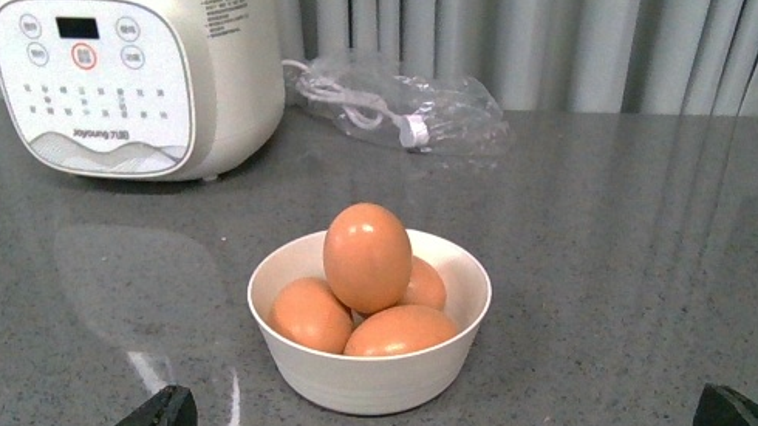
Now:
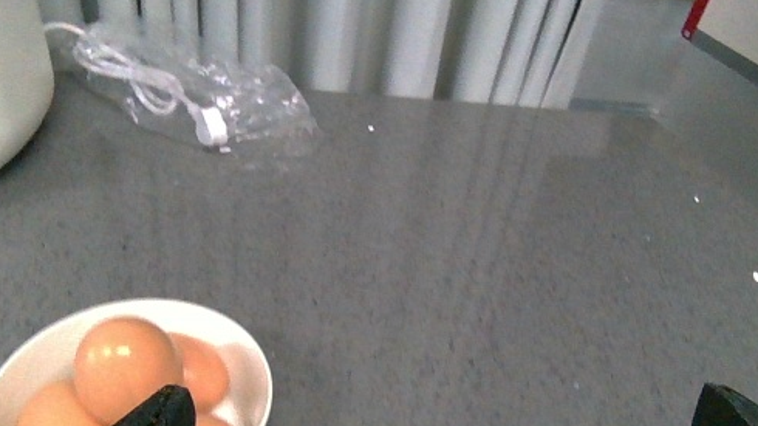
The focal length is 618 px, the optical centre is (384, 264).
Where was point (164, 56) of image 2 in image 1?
[372, 78]
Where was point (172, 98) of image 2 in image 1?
[378, 114]
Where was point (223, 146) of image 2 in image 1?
[424, 146]
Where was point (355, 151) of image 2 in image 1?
[546, 152]
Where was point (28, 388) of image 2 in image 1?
[280, 284]
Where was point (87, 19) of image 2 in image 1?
[309, 57]
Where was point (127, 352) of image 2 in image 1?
[370, 229]
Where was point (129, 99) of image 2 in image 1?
[342, 117]
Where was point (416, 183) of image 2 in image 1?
[610, 175]
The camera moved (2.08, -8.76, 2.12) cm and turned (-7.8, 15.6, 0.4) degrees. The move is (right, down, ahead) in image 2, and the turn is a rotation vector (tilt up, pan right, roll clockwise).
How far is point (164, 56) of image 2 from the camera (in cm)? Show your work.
In image 1: (372, 78)
Lens distortion: small
With the camera's turn undone = (372, 78) rotated by (7.8, -15.6, -0.4) degrees = (191, -29)
Shift in y = -29 - 56 = -85 px
Pixels from centre = -29 - 264 = -293 px
Depth = (focal length · move down - pixels from centre · move ahead) / shift = (618 · (-8.76) - (-293) · 2.12) / (-85) = (-5413.68 - (-621.16)) / (-85) = -4792.52 / (-85) = 56.4 cm
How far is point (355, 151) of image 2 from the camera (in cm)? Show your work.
In image 1: (546, 152)
Lens distortion: small
With the camera's turn undone = (546, 152) rotated by (7.8, -15.6, -0.4) degrees = (375, 67)
Shift in y = 67 - 151 = -84 px
Pixels from centre = 67 - 264 = -197 px
Depth = (focal length · move down - pixels from centre · move ahead) / shift = (618 · (-8.76) - (-197) · 2.12) / (-84) = (-5413.68 - (-417.64)) / (-84) = -4996.04 / (-84) = 59.5 cm
